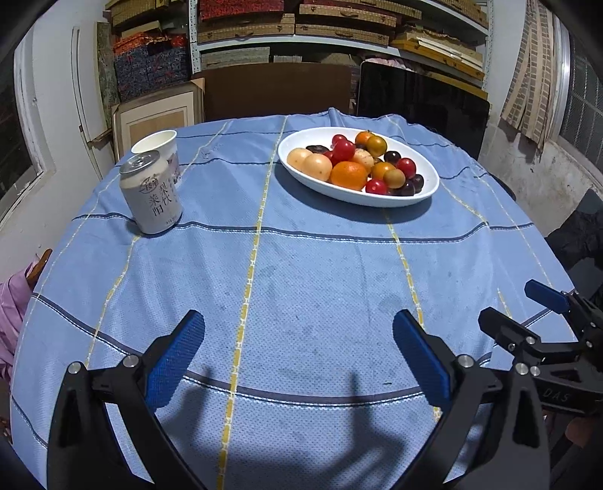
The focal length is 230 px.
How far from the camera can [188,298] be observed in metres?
0.192

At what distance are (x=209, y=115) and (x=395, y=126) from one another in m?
1.043

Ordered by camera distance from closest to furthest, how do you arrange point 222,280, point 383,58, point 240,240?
point 222,280 → point 240,240 → point 383,58

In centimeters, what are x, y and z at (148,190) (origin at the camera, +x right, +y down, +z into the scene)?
(-16.0, -6.2, 20.5)

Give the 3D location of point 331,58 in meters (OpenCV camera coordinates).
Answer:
(0.195, -1.106, 1.000)

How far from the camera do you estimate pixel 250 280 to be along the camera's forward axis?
0.211 metres

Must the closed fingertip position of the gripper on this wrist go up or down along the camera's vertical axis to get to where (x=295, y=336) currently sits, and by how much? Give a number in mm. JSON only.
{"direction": "down", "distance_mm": 35}

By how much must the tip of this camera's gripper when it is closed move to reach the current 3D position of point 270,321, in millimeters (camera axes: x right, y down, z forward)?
(-23, 25, 53)

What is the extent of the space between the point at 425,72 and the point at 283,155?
149.1 centimetres

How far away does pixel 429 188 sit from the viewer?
293 millimetres

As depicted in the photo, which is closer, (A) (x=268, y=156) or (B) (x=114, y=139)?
(A) (x=268, y=156)

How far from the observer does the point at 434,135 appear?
0.536 meters

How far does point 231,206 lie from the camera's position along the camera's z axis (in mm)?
282

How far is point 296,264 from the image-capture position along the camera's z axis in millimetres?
223

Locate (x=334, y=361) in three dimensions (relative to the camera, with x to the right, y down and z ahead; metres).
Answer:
(0.028, 0.086, 0.161)

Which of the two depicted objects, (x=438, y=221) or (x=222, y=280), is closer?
(x=222, y=280)

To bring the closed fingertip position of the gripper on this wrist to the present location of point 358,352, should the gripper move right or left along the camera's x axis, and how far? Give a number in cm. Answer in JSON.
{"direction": "right", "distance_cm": 4.8}

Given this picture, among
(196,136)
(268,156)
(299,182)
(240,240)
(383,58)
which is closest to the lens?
(240,240)

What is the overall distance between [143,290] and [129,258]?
57 mm

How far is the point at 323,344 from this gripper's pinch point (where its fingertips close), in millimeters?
60

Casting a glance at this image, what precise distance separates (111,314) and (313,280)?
0.680 ft

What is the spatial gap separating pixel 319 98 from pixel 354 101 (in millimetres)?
213

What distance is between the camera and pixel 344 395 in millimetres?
141

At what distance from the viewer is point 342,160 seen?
27.9cm

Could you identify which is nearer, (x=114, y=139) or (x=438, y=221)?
(x=438, y=221)

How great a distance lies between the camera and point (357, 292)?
0.203 meters

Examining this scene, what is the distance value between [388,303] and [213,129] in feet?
1.848
